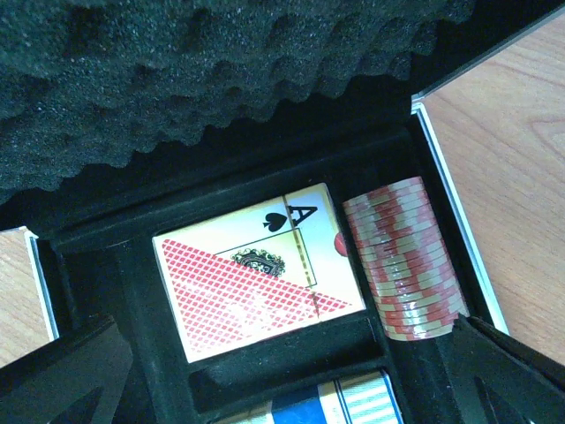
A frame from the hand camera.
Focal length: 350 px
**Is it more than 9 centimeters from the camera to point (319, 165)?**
yes

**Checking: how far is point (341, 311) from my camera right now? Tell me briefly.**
Seen from the camera, point (341, 311) lies at a depth of 17 centimeters.

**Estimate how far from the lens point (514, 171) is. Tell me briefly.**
The distance between the lens and point (514, 171) is 19 centimeters.

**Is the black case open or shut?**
The case is open.

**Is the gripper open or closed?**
The gripper is open.

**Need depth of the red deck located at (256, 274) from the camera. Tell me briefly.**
The estimated depth of the red deck located at (256, 274) from the camera is 17 centimeters.

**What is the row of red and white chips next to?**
It is next to a deck of playing cards.

